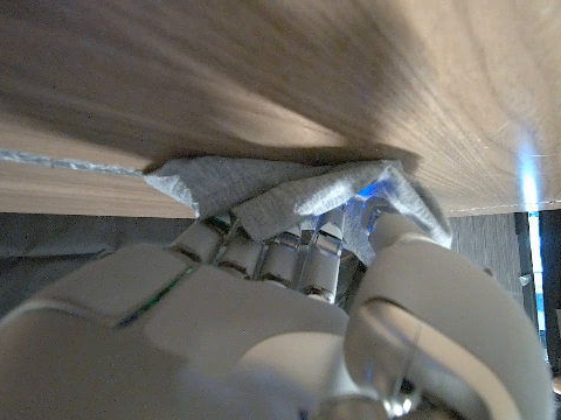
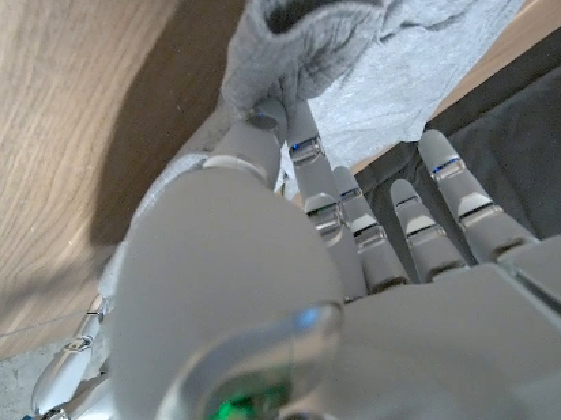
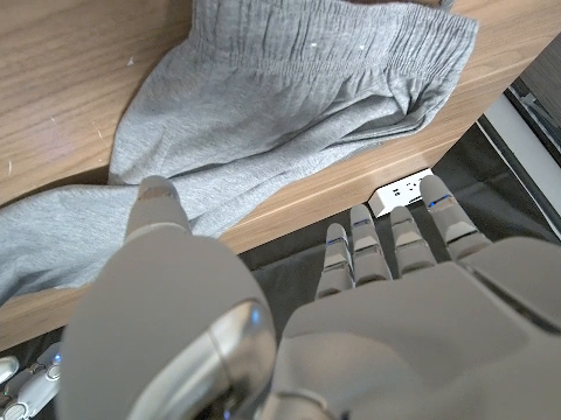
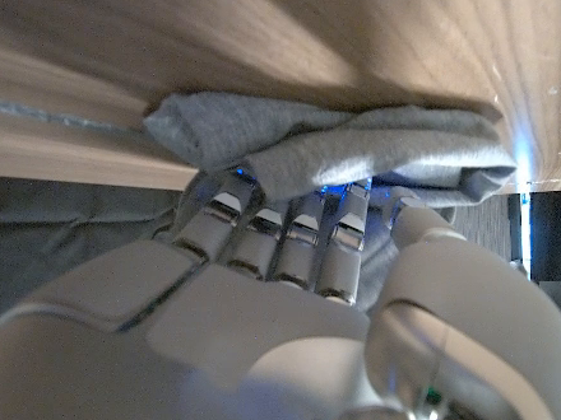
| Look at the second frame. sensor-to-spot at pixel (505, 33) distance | 40.3 cm |
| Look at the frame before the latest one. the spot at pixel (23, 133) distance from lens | 19.0 cm |
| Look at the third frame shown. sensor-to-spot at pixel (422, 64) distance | 20.9 cm |
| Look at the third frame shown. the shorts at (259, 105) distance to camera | 18.3 cm |
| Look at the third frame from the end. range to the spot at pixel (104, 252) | 46.9 cm |
